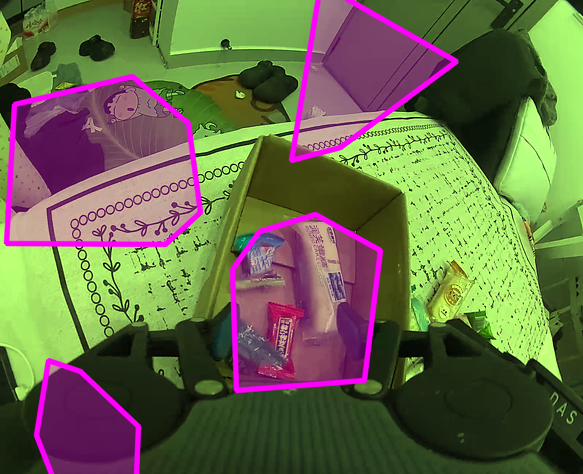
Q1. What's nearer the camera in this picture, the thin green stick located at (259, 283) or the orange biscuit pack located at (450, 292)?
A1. the thin green stick

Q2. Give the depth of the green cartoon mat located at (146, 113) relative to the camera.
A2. approx. 32.2 inches

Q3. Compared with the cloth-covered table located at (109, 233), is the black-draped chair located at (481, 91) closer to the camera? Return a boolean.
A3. false

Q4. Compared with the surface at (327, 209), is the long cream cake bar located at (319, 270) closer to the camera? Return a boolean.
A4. true

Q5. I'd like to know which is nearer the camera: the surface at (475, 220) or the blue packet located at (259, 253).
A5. the blue packet located at (259, 253)

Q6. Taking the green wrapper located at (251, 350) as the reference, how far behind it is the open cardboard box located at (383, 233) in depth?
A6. approx. 2.8 inches

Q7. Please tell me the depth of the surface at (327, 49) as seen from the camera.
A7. approx. 50.7 inches

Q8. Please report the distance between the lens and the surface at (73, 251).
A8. approx. 8.1 inches

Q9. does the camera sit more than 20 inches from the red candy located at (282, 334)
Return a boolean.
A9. false

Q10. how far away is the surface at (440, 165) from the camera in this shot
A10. approx. 18.9 inches

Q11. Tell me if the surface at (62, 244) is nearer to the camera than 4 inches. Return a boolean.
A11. false

